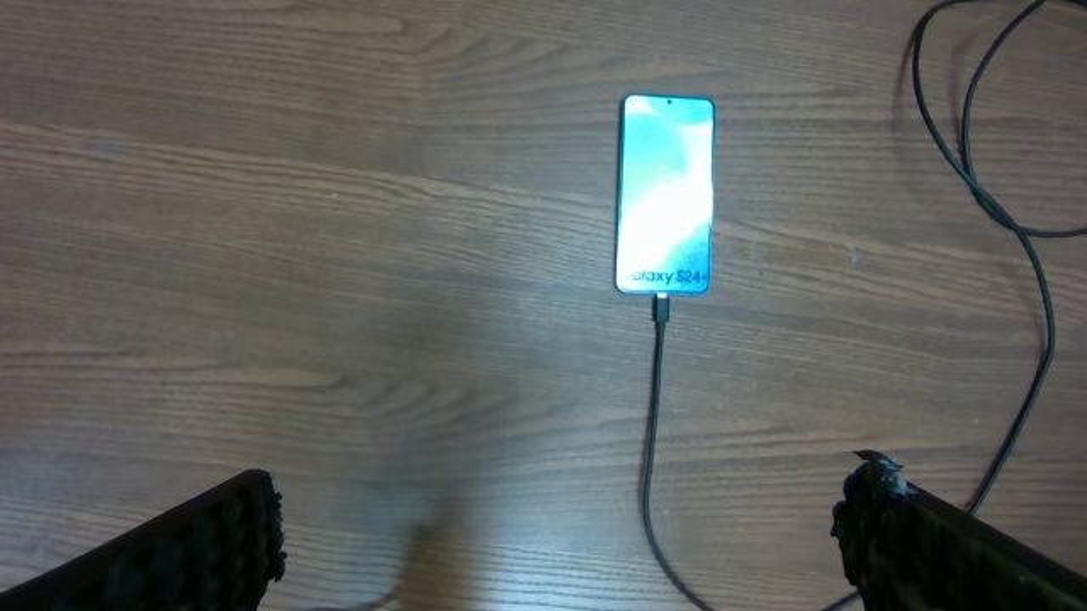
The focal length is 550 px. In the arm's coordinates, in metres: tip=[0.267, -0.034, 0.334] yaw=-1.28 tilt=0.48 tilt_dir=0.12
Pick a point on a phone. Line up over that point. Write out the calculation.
Phone: at (666, 134)
Going straight down, the gripper lands at: (505, 356)
Offset right in the image ≈ 0.126 m
Offset up in the image ≈ 0.177 m
Image right, in the arm's axes = (cos(yaw), sin(yaw)) = (cos(-1.28), sin(-1.28)) = (0.287, -0.958)
Image up, in the arm's axes = (-sin(yaw), cos(yaw)) = (0.958, 0.287)
Move = offset right × image right + offset up × image up = 0.126 × (0.287, -0.958) + 0.177 × (0.958, 0.287) = (0.206, -0.070) m
Goal = tip + move = (0.267, -0.034) + (0.206, -0.070) = (0.473, -0.104) m
Distance to move = √(0.206² + (-0.070)²) = 0.218 m
Lined up already (within 0.02 m)? 0.218 ≥ 0.02, so no
